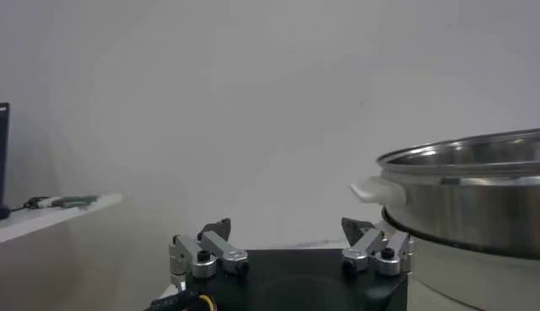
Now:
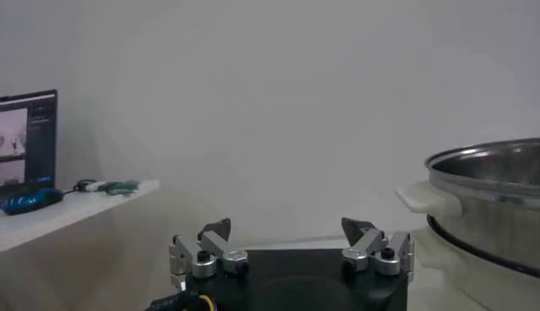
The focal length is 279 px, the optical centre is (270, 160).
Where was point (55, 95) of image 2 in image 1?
[7, 108]
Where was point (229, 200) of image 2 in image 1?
[196, 213]
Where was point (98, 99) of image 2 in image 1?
[56, 113]
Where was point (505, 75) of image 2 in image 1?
[449, 84]
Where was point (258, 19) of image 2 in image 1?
[221, 33]
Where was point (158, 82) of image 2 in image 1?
[120, 95]
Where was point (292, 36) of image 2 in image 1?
[254, 49]
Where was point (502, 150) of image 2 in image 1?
[445, 148]
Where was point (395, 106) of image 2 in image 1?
[354, 114]
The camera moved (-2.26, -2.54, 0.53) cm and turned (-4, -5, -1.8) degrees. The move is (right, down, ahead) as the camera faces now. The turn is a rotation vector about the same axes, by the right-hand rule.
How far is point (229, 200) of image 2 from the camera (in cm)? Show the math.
Match in image 1: (196, 213)
Lens distortion: small
With the camera's turn undone = (196, 213) rotated by (4, 5, 1.8) degrees = (221, 190)
Shift in y = 190 - 200 = -10 px
Pixels from centre = 190 - 160 = 30 px
Depth = (focal length · move down - pixels from centre · move ahead) / shift = (279 · (-2.54) - 30 · 0.53) / (-10) = (-708.66 - 15.9) / (-10) = -724.56 / (-10) = 72.5 cm
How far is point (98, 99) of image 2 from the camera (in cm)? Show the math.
Match in image 1: (56, 113)
Lens distortion: small
With the camera's turn undone = (56, 113) rotated by (4, 5, 1.8) degrees = (91, 90)
Shift in y = 90 - 99 = -9 px, too small to triangulate
Depth by eye ≈ 75.5 cm
